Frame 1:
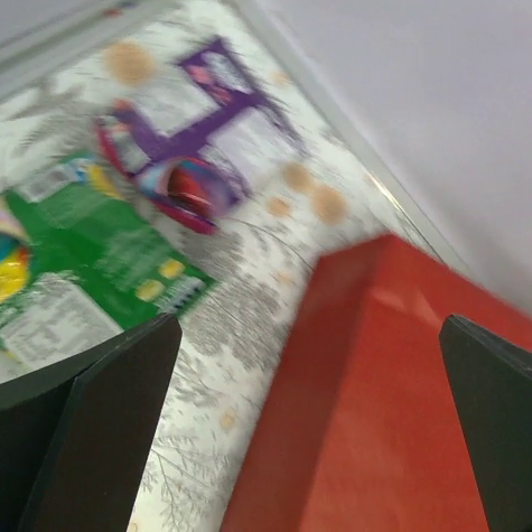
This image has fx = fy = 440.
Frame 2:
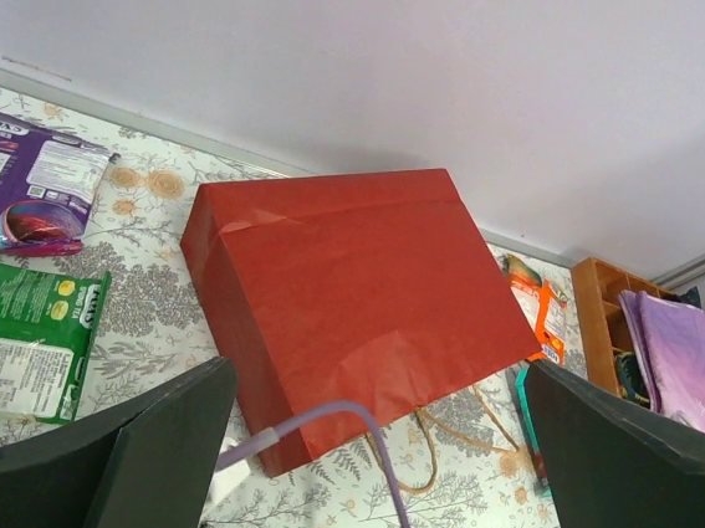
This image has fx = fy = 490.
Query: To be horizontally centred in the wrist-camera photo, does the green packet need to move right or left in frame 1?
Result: Right.
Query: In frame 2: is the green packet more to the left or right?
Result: Left.
